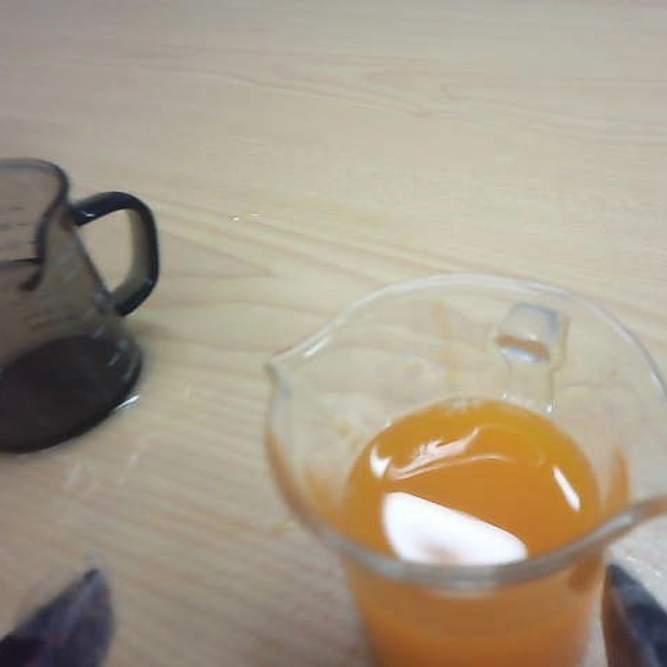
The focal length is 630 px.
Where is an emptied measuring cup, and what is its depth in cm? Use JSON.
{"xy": [52, 355], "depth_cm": 16.4}
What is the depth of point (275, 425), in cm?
17.4
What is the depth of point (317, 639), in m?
0.131
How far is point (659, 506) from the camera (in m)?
0.144
